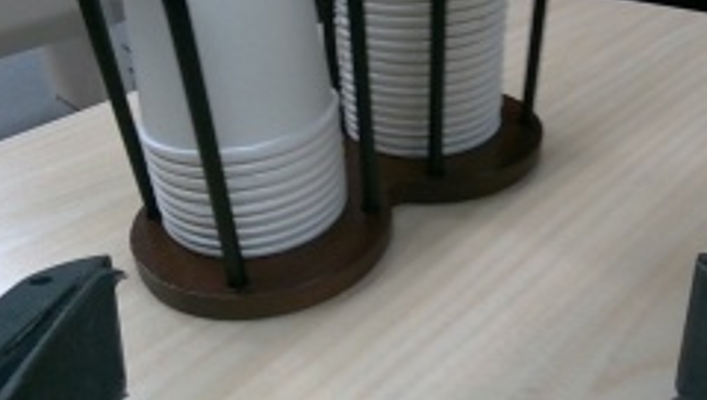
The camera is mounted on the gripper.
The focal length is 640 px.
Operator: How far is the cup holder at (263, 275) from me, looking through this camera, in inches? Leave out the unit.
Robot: 8.9
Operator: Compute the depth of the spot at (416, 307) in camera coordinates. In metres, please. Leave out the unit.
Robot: 0.225
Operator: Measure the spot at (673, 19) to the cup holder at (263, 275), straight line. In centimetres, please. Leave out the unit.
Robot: 37.3
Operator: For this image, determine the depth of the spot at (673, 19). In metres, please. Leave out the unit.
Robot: 0.452
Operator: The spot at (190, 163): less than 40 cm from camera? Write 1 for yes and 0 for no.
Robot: 1
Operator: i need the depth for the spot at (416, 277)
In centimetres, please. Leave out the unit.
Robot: 23.8
